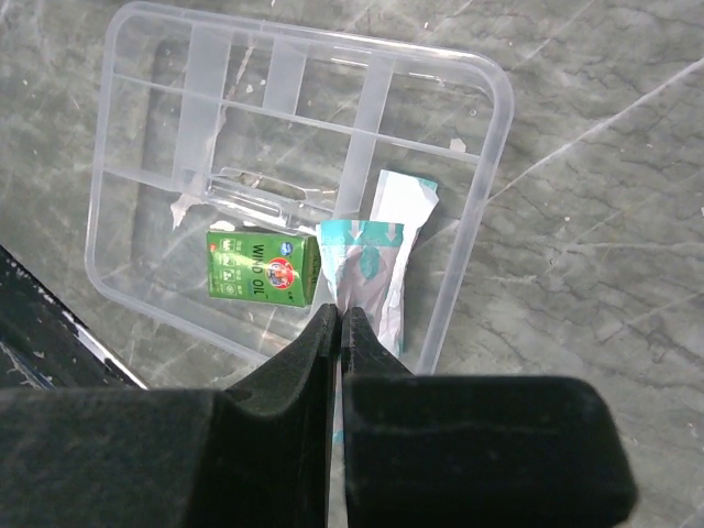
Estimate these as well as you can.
Determine whether the spot at pixel (646, 219) is positioned at a distance of less than 30 centimetres from the camera.

Yes

What distance is the green carton from the camera at?

20.8 centimetres

Locate a teal-and-white sachet and estimate the distance from the camera (centimeters).

(369, 264), 15.2 centimetres

I'm checking: the spot at pixel (36, 129) further than 40 centimetres from the camera?

No

